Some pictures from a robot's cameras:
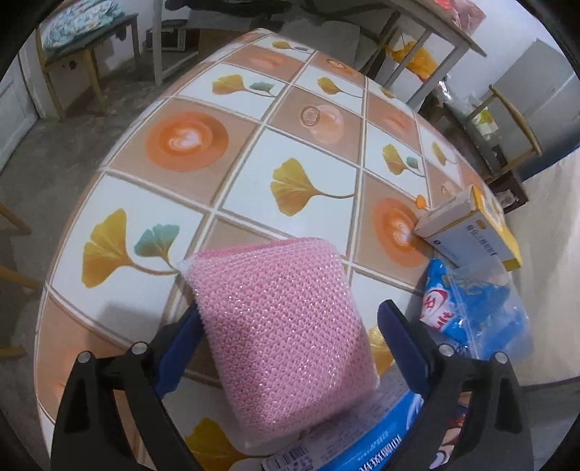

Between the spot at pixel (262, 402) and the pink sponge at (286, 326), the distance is 39 mm.
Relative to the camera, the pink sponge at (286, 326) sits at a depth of 95 mm.
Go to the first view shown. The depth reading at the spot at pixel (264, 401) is 82 mm.
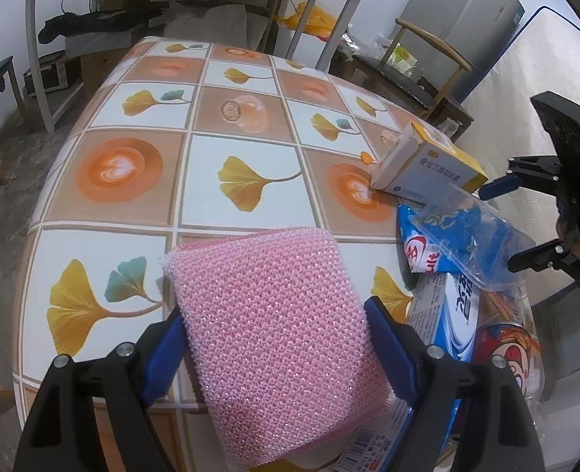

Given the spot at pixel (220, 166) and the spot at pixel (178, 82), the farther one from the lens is the spot at pixel (178, 82).
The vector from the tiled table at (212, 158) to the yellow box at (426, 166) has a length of 182 mm.
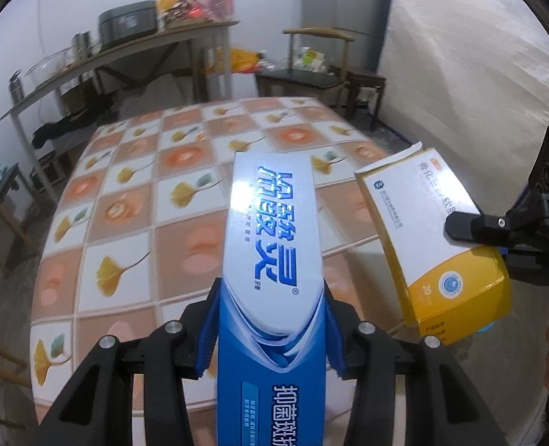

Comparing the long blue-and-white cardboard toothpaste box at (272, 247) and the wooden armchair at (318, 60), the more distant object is the wooden armchair.
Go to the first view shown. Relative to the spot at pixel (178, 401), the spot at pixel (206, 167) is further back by 53 mm.
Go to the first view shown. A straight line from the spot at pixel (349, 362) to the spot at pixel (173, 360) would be 81 mm long.
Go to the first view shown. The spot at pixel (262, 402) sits 82 mm from the camera.
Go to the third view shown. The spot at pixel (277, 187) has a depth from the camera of 131 mm.
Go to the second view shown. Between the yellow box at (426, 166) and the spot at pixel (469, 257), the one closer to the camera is the spot at pixel (469, 257).
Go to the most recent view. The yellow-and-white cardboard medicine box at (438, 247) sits 125 mm from the camera.
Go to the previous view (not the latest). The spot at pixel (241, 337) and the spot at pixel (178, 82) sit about 268 mm from each other.
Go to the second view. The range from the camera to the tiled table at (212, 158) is 175 mm.
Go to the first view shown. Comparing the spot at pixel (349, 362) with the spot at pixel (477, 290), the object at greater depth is the spot at pixel (477, 290).
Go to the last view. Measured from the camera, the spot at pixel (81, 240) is 215 mm away.
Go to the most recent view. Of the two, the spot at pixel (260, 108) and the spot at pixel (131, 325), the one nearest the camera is the spot at pixel (131, 325).
